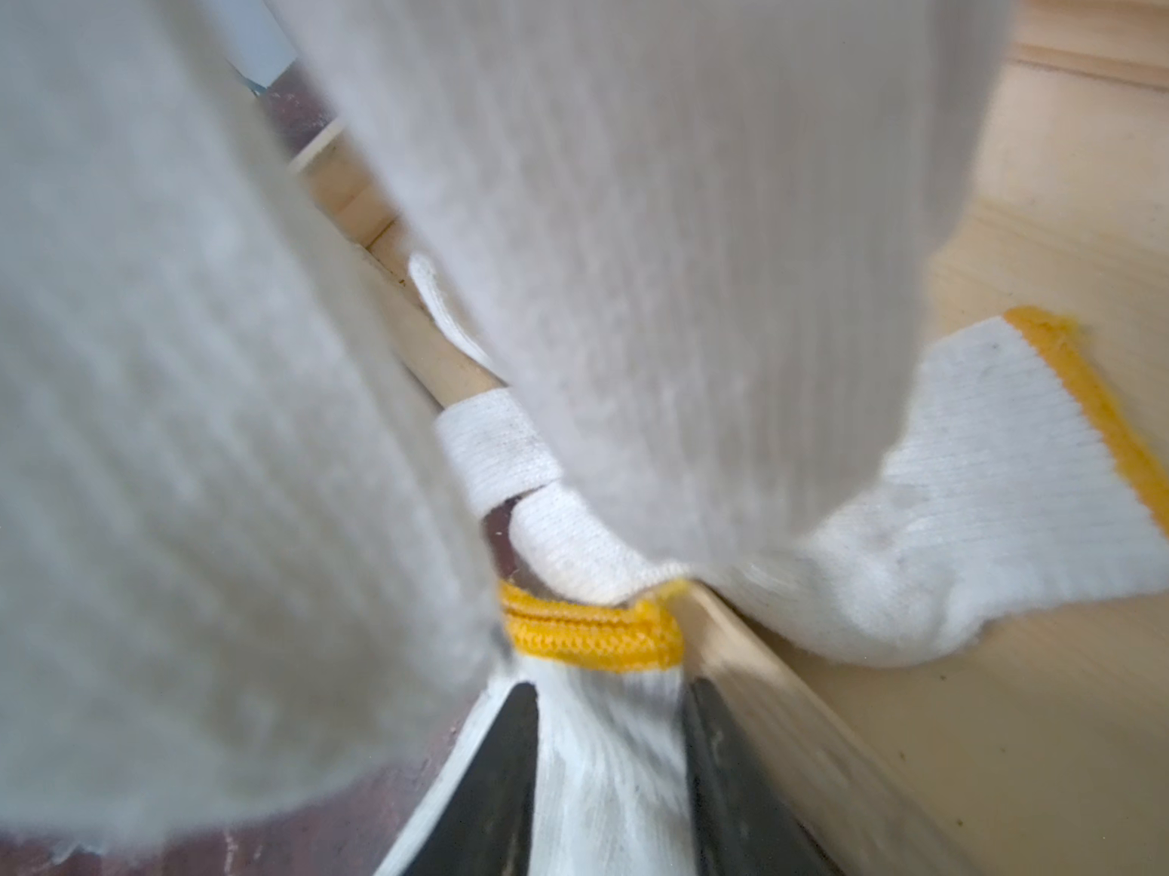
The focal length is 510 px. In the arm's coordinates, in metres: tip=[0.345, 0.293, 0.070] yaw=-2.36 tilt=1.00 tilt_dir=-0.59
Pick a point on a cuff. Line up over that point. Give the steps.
Cuff: at (588, 638)
Going straight down, the gripper lands at: (625, 708)
Gap right in the picture ≈ -0.006 m
Gap up in the picture ≈ 0.011 m
Picture right, in the arm's axes = (cos(yaw), sin(yaw)) = (cos(-2.36), sin(-2.36)) = (-0.710, -0.704)
Picture up, in the arm's axes = (-sin(yaw), cos(yaw)) = (0.704, -0.710)
Move = gap right * picture right + gap up * picture up = -0.006 * (-0.710, -0.704) + 0.011 * (0.704, -0.710) = (0.012, -0.004) m
Target = tip + move = (0.345, 0.293) + (0.012, -0.004) = (0.357, 0.289) m
Length of the move = sqrt(0.012^2 + (-0.004)^2) = 0.013 m
Lined up to begin with (within 0.02 m)? 0.013 < 0.02, so yes
